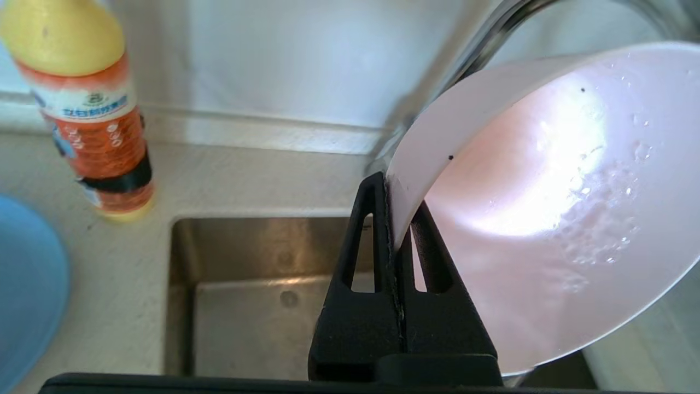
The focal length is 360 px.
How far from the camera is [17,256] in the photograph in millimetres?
296

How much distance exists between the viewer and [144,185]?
0.31 metres

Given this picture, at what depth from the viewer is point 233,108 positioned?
1.351 ft

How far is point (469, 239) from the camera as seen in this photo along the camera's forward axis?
185 millimetres

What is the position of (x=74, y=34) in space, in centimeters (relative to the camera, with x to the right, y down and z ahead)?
(-14.7, -8.8, 18.5)

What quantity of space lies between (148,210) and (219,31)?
189 millimetres

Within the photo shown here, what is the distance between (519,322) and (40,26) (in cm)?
28.1

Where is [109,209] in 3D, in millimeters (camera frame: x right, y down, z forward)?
(-217, 7, 313)

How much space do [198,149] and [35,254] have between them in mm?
184

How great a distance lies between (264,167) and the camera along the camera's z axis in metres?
0.43

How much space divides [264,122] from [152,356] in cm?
27.0

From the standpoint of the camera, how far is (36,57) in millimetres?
183

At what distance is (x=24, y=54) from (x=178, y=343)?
0.25 metres

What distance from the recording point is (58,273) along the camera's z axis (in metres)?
0.30

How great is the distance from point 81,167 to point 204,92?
16.2 centimetres

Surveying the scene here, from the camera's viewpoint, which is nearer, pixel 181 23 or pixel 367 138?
pixel 181 23

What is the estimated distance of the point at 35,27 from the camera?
0.18 meters

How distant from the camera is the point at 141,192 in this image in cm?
31.3

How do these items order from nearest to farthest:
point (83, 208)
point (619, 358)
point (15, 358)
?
point (15, 358) → point (83, 208) → point (619, 358)

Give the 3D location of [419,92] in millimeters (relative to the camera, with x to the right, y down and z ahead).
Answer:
(88, -143, 461)

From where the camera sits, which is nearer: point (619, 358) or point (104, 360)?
point (104, 360)

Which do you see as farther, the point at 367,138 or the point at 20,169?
the point at 367,138

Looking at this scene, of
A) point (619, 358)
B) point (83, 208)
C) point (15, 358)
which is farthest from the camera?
point (619, 358)
